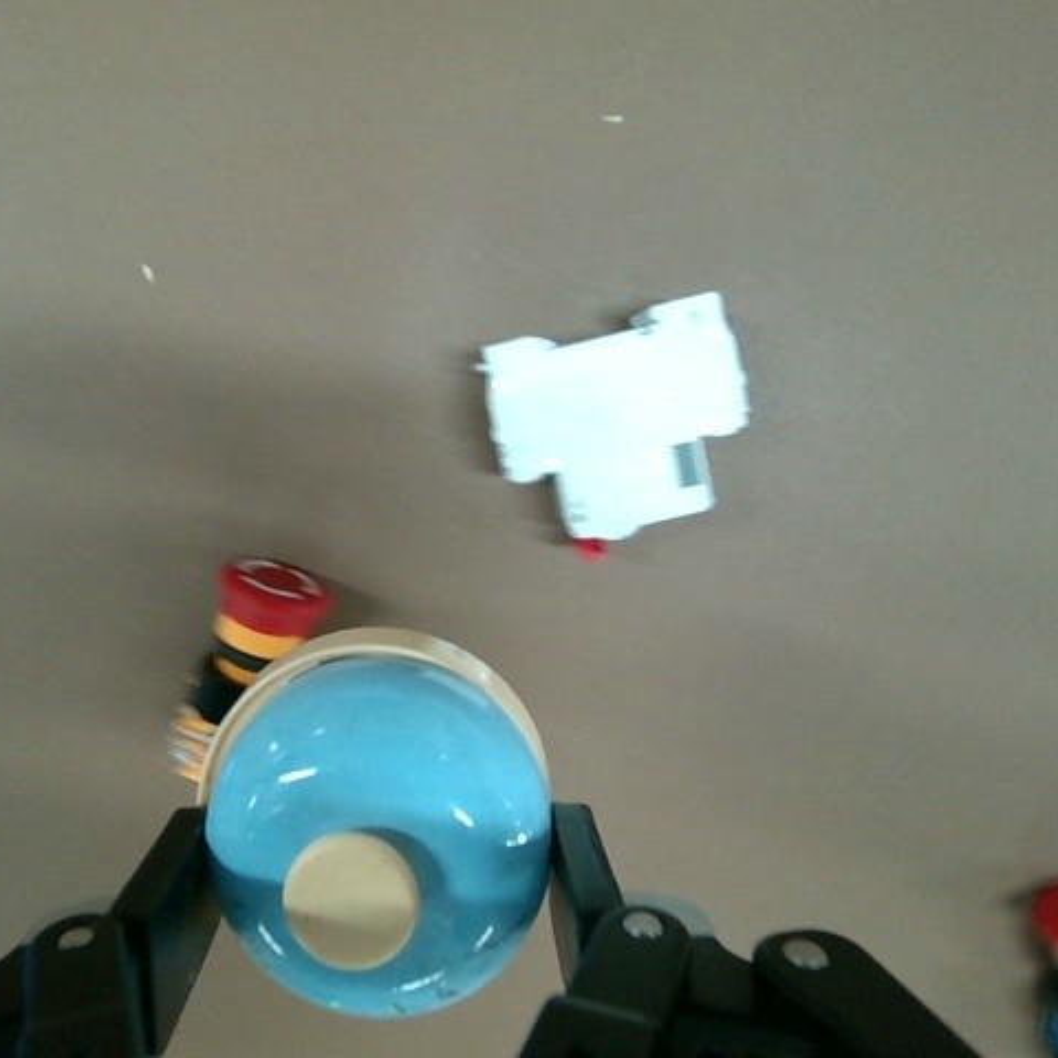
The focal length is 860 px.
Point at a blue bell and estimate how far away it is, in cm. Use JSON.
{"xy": [375, 847], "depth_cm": 12.3}
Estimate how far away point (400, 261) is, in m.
0.291
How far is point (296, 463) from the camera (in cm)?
30.5
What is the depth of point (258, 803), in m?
0.130
